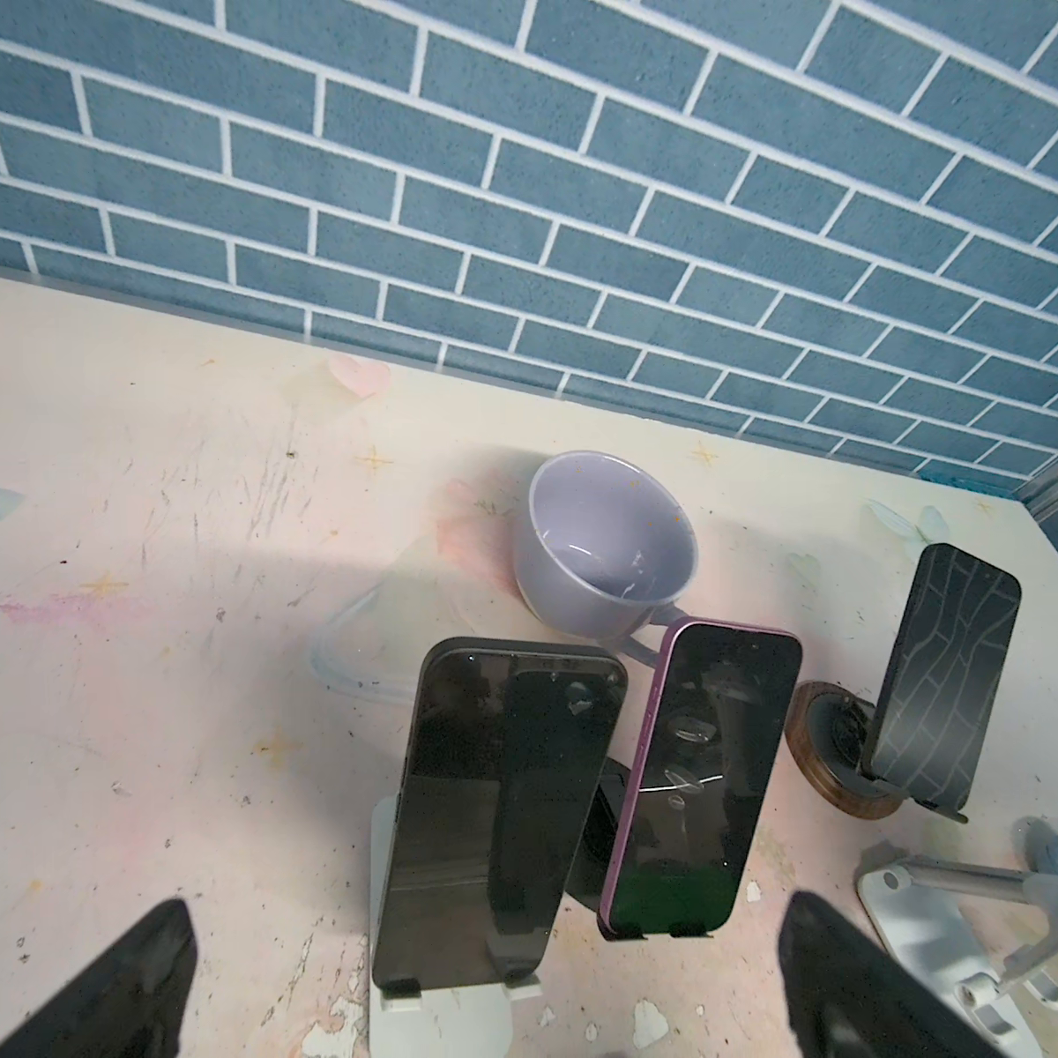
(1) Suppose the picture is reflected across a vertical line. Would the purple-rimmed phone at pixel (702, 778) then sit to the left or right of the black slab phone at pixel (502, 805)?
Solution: left
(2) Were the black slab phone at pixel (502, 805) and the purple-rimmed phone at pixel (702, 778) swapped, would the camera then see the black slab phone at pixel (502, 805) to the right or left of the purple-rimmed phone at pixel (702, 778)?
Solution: right
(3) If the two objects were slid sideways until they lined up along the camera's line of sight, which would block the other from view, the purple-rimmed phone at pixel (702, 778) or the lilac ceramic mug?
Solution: the purple-rimmed phone
